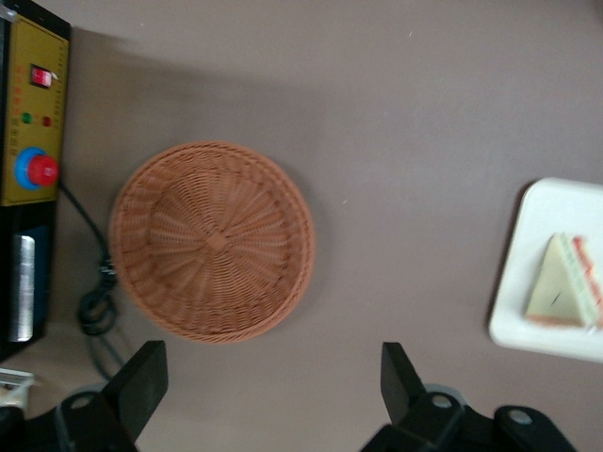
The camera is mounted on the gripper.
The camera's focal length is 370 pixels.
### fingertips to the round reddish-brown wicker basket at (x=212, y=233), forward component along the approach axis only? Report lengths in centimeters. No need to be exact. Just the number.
39

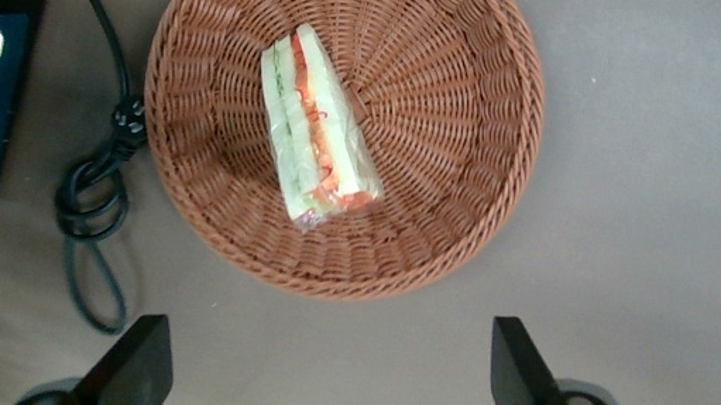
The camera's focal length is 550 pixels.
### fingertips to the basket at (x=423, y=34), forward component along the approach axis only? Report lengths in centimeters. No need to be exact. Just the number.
28

